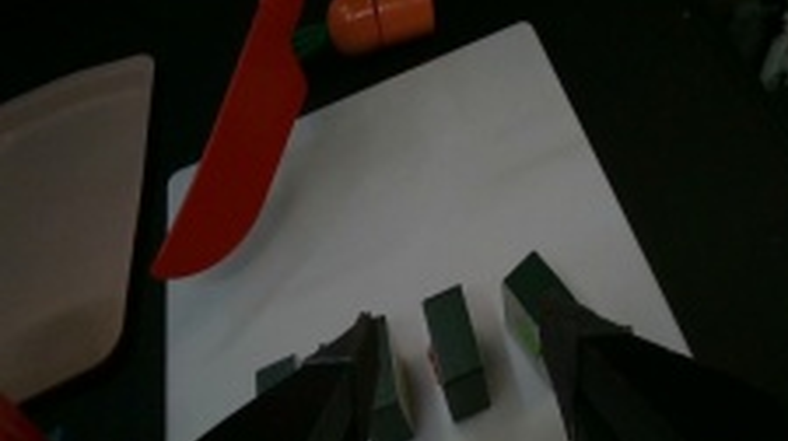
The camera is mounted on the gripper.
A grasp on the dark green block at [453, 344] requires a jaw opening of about 19mm.
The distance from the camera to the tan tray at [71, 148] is 412mm.
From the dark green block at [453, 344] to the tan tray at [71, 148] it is 339mm.
